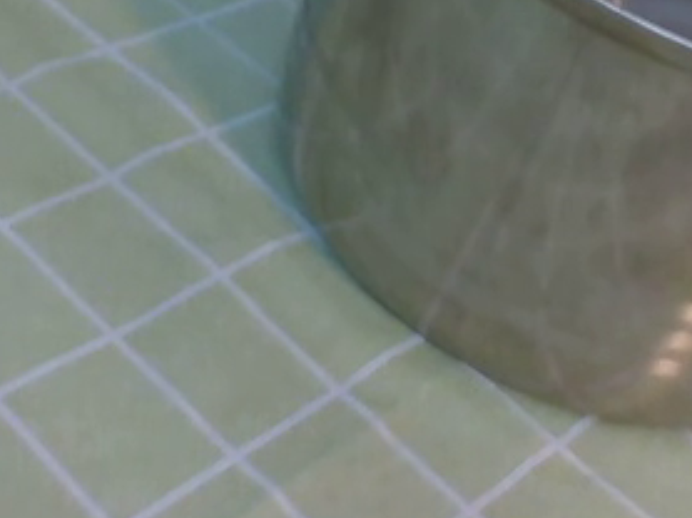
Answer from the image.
(1) Estimate depth: the spot at pixel column 292, row 290. (in millimeters) Reply in plain English.
Solution: 418 millimetres or so.
(2) depth of the spot at pixel column 163, row 43
(in millimeters) Reply in plain English.
Solution: Roughly 476 millimetres.
(3) How far away does the spot at pixel column 424, row 215 sit from the point where this was shot, in millimeters? Reply in plain English.
Solution: Roughly 399 millimetres from the viewpoint.
